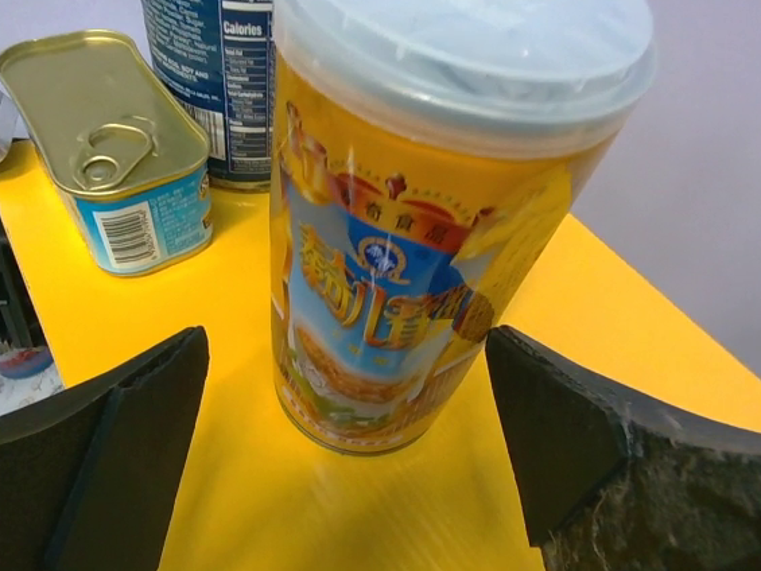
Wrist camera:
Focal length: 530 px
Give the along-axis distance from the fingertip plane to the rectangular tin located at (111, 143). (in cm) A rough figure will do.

The rectangular tin located at (111, 143): 7cm.

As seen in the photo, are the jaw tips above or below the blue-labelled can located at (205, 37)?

The jaw tips appear below the blue-labelled can located at (205, 37) in the photo.

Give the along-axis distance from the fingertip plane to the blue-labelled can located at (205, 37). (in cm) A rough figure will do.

The blue-labelled can located at (205, 37): 9cm.

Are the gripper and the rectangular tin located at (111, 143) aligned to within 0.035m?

No.

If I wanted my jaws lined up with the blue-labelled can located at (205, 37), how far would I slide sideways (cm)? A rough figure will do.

Something like 5cm left.

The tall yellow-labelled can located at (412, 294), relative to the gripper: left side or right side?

For the tall yellow-labelled can located at (412, 294), it's right.

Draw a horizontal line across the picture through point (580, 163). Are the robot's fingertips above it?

No.

